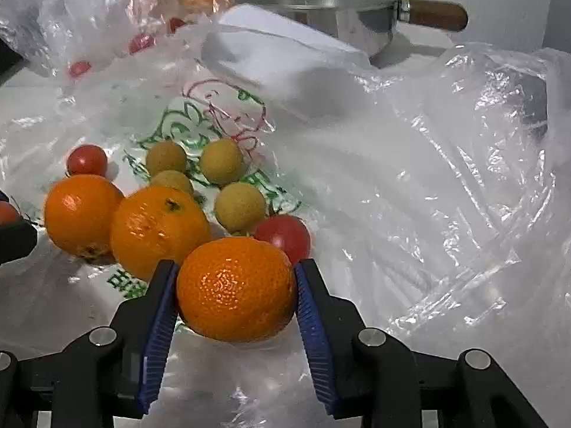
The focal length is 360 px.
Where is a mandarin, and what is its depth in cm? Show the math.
Location: (235, 289)
Endpoints: (176, 289), (295, 289)
Apparent size = 295 - 176 = 119 px
Physical size ≈ 3.6 cm
Depth = focal length × physical size / apparent size = 360 × 3.6 / 119 = 10.9 cm
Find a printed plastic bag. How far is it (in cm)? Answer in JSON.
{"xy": [447, 165], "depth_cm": 12.3}
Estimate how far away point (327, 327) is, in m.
0.08
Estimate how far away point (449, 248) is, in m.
0.11
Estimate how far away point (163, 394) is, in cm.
12.1
